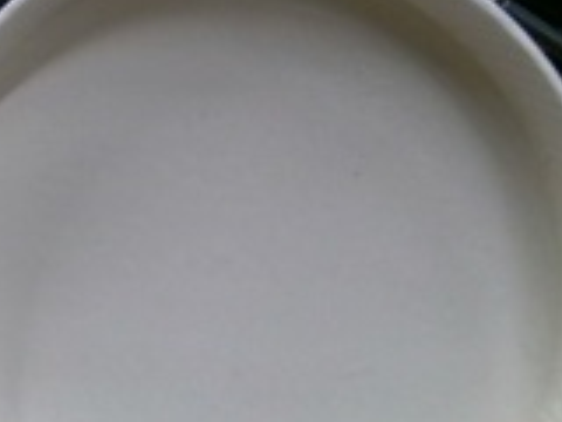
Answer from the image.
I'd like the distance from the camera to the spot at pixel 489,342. Approximately 8.7cm.
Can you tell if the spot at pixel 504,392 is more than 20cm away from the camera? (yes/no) No.
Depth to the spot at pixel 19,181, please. Approximately 8.3cm.
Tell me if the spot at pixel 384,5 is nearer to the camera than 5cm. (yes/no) No.
